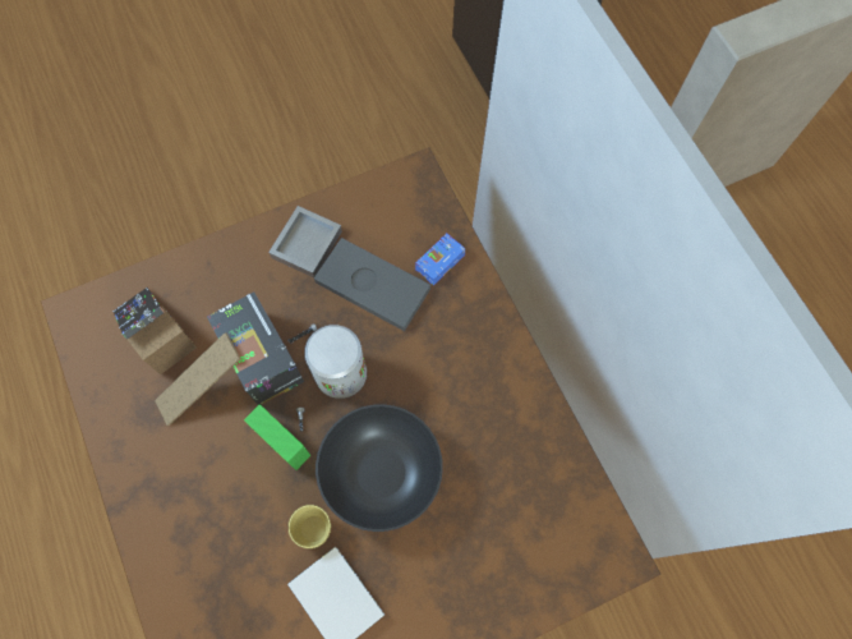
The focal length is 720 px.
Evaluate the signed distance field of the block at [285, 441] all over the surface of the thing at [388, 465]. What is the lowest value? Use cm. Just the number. 2
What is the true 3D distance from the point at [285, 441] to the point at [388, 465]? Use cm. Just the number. 15
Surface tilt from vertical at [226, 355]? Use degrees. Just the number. 57
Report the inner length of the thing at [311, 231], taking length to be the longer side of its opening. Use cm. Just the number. 7
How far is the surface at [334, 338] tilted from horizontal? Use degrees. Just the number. 0
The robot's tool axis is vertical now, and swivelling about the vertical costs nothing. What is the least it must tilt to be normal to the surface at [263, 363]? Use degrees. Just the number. 0
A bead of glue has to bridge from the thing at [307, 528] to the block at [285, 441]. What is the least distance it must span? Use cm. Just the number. 6
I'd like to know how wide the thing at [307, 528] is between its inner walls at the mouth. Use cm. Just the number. 5
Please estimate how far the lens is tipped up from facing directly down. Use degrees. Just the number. 21
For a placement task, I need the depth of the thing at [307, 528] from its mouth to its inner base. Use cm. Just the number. 4
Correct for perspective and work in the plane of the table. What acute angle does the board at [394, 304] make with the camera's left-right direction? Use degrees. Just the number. 30
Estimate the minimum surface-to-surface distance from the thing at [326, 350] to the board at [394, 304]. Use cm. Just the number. 7
